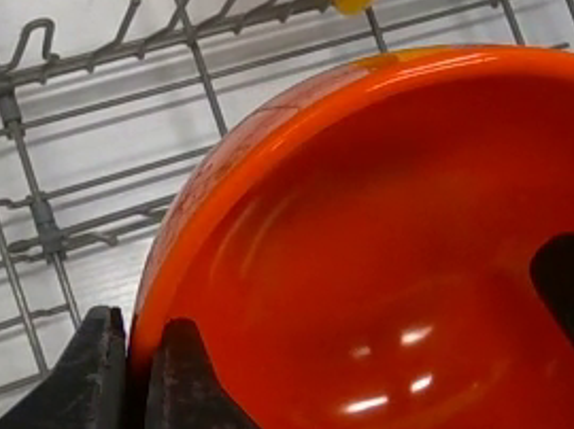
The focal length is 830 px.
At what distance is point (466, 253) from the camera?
0.182m

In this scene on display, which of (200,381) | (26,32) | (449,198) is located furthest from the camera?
(26,32)

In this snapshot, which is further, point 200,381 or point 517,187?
point 517,187

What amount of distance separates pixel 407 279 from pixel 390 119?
0.133 ft

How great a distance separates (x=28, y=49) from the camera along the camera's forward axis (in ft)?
1.482

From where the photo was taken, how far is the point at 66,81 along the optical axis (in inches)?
17.99

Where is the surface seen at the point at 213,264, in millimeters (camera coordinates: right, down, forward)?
(-14, 10, 160)

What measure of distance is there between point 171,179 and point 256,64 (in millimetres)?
80

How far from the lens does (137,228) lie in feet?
1.474

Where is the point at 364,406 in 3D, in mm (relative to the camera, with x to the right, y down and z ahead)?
(17, 42, 184)

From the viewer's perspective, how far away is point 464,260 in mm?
182

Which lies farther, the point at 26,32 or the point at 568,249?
the point at 26,32

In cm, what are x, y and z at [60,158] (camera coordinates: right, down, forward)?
(-12.5, -3.1, 45.0)

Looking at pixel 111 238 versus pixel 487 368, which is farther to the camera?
pixel 111 238

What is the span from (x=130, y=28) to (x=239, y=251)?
0.338 metres

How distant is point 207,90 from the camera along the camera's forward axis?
46.0cm

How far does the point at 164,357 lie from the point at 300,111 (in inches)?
1.58

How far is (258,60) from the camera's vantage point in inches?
19.57

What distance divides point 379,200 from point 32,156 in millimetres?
314

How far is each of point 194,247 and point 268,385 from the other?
0.066m

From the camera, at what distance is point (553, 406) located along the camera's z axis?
17.9 centimetres

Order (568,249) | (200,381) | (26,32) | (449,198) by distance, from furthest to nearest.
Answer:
1. (26,32)
2. (449,198)
3. (568,249)
4. (200,381)

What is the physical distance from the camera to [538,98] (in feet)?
0.469
